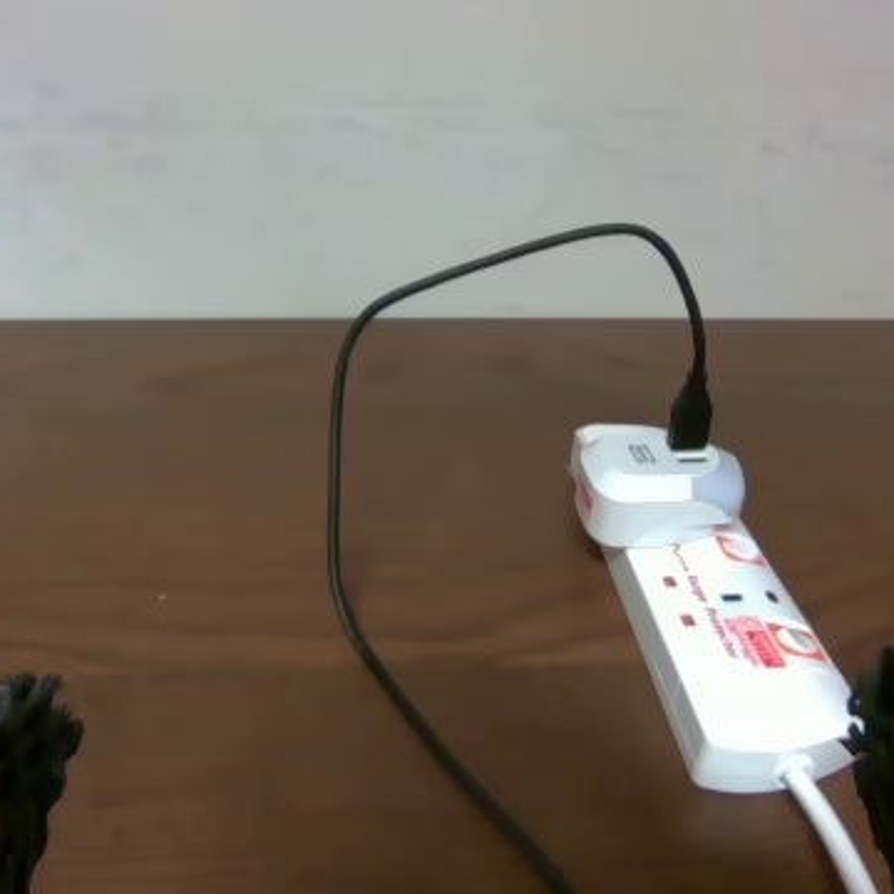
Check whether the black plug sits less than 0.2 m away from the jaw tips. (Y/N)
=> N
